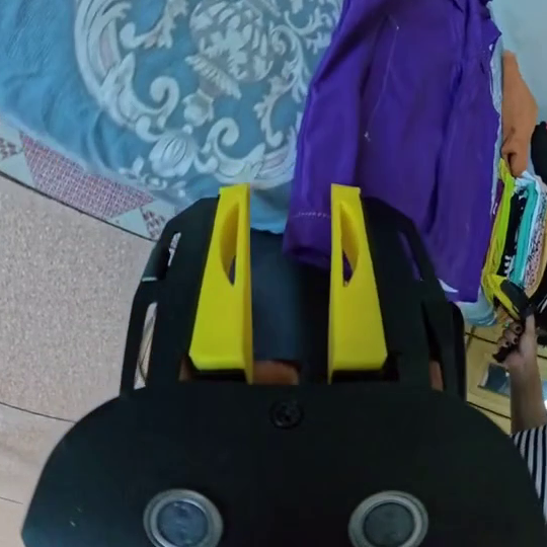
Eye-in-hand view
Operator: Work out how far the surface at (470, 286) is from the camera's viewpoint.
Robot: Looks like 68.4 centimetres.
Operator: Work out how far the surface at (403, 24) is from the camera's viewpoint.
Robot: Looks like 29.4 centimetres.
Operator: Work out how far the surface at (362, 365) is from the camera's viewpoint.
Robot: Looks like 6.9 centimetres.
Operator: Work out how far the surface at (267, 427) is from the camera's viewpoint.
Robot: Looks like 5.4 centimetres.
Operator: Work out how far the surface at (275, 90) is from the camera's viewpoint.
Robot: Looks like 21.7 centimetres.
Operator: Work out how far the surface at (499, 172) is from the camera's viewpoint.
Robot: Looks like 79.2 centimetres.
